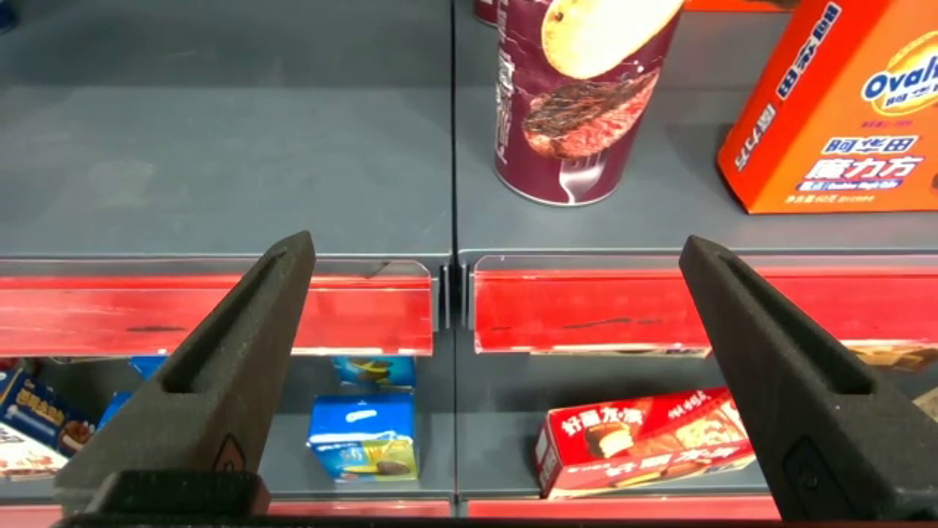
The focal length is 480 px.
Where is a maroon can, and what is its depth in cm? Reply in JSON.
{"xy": [584, 46], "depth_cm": 17.4}
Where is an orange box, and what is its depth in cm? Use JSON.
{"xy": [828, 151], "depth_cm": 20.1}
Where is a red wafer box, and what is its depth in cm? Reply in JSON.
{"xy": [623, 445], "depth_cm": 45.7}
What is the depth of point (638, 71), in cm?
18.2
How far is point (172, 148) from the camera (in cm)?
26.1
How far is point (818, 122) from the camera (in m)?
0.19
